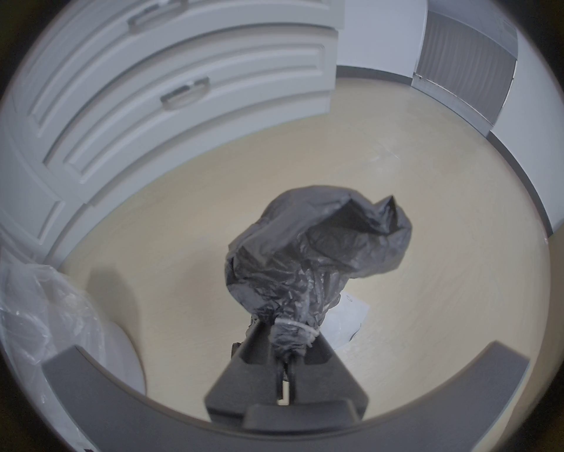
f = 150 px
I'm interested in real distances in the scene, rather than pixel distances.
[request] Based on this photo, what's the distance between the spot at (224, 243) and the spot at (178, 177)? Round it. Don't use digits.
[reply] ten inches
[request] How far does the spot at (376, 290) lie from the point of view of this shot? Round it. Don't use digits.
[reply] seven inches
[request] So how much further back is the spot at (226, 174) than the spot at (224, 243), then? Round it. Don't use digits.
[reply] three inches
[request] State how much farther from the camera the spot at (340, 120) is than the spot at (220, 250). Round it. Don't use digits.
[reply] seven inches
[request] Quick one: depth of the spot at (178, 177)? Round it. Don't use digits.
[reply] thirteen inches
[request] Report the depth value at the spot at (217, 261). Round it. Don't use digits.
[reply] nine inches
